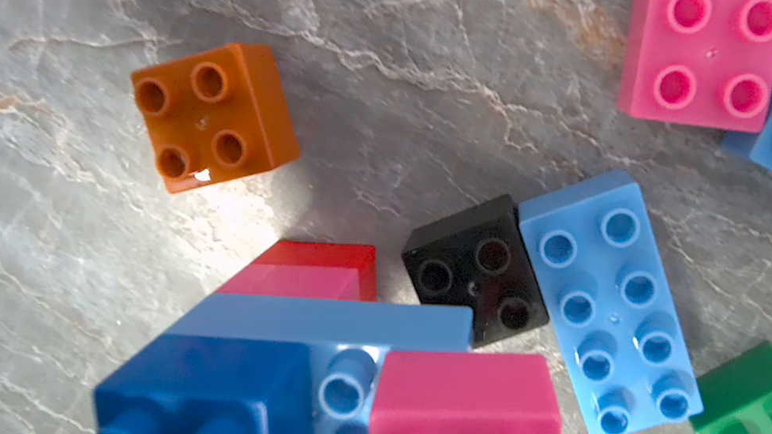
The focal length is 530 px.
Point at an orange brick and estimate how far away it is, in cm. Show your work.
Pixel: (211, 99)
Edges: (150, 135), (284, 97)
Span in the image = sqrt((284 - 150)^2 + (135 - 97)^2) = 139 px
Physical span ≈ 3.5 cm
Depth = focal length * physical span / span in the image = 530 * 3.5 / 139 = 13.3 cm
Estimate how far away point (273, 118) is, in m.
0.144
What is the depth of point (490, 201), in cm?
15.4
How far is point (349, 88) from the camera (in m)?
0.152
